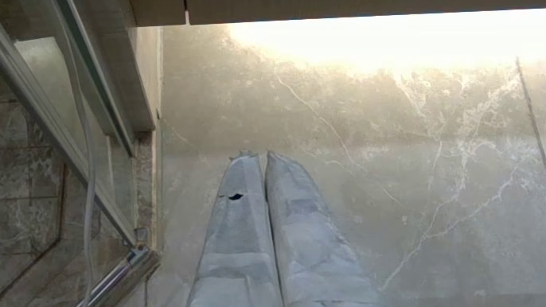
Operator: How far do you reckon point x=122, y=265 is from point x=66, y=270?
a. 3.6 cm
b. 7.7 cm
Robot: b.
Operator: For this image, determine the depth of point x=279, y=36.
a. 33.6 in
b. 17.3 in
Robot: a.
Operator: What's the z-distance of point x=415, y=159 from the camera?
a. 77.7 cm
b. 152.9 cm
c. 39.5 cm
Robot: a.
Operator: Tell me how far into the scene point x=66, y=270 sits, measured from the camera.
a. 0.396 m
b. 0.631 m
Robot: b.
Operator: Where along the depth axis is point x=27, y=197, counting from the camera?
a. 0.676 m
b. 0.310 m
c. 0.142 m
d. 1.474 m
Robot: a.
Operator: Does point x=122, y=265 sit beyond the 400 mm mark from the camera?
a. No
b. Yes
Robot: b.
